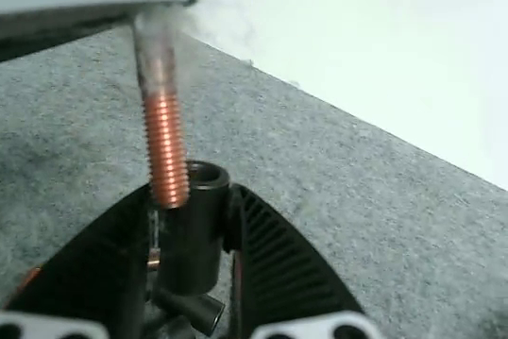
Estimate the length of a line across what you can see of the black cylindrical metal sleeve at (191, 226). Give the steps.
Physical size: about 3.9 cm
Opposite edges: (184, 294), (199, 162)
Size in pixels = sqrt((199 - 184)^2 + (294 - 162)^2) = 133 px
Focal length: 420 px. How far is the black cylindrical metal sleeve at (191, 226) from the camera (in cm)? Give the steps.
Depth = focal length * physical size / size in pixels = 420 * 3.9 / 133 = 12.3 cm
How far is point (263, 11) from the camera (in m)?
0.495
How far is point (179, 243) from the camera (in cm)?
12.1
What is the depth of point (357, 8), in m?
0.440
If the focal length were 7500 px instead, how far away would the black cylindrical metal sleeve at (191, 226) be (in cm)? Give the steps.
Depth = focal length * physical size / size in pixels = 7500 * 3.9 / 133 = 219.9 cm
